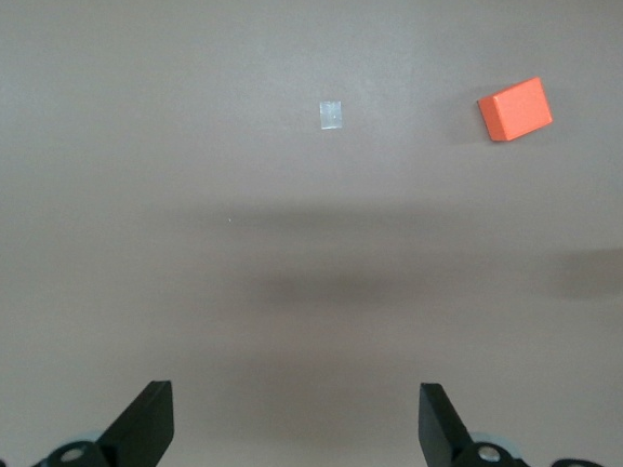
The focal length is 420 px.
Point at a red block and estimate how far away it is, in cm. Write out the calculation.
Location: (516, 110)
Endpoints: (507, 87), (525, 133)
Apparent span = √((525 − 507)² + (133 − 87)²) = 49 px
Actual span ≈ 5.1 cm
Depth = focal length × actual span / apparent span = 420 × 5.1 / 49 = 43.7 cm
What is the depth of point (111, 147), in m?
0.49
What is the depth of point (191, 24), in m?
0.46
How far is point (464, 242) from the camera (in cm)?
50.7
